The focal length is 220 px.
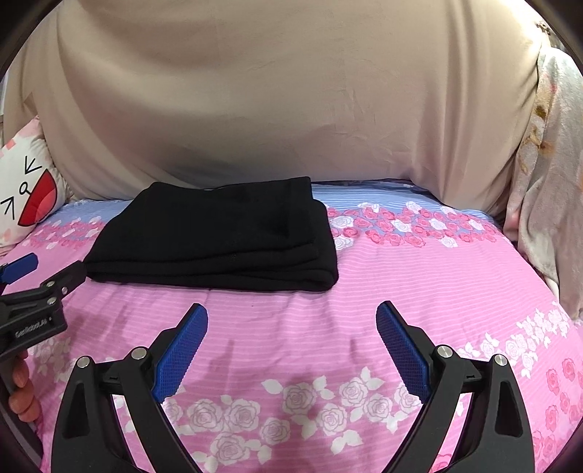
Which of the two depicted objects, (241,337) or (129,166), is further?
(129,166)

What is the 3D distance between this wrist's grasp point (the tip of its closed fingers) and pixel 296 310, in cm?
7.2

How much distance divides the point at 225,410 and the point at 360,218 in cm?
31.8

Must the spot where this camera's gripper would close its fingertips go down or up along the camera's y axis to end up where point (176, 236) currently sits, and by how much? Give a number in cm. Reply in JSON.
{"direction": "up", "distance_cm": 4.5}

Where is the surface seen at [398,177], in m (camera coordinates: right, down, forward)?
(0.221, -0.141, 0.420)

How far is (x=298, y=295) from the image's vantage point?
0.215m

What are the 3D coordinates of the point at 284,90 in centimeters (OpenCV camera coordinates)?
(-1.1, -22.0, 26.8)

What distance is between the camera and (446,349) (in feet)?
0.217

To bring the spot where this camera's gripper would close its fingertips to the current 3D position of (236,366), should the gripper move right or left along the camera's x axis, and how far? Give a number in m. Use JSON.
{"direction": "left", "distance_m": 0.042}

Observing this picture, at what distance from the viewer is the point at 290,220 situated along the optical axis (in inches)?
9.14

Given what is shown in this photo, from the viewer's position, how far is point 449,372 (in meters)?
0.054

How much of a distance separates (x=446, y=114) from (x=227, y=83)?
0.379 meters

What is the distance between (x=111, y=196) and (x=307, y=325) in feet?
1.872

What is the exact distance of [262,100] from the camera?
27.5 cm

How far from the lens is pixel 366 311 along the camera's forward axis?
19.5 centimetres

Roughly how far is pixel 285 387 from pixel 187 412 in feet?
0.235

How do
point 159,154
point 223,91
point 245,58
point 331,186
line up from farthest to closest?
1. point 331,186
2. point 159,154
3. point 223,91
4. point 245,58

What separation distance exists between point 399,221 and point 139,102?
1.583 feet

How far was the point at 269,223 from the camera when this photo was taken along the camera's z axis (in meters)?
0.233

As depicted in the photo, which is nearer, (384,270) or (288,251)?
(288,251)

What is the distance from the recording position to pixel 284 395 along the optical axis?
127mm

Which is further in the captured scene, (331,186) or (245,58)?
(331,186)

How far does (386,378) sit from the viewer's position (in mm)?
135

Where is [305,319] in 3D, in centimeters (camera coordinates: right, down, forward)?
(1.2, 6.6, 18.9)

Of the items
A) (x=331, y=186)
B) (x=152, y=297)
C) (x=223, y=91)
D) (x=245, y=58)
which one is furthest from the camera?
(x=331, y=186)

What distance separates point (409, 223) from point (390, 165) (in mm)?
122

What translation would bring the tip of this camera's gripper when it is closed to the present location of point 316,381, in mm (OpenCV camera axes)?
(15, 60, 7)
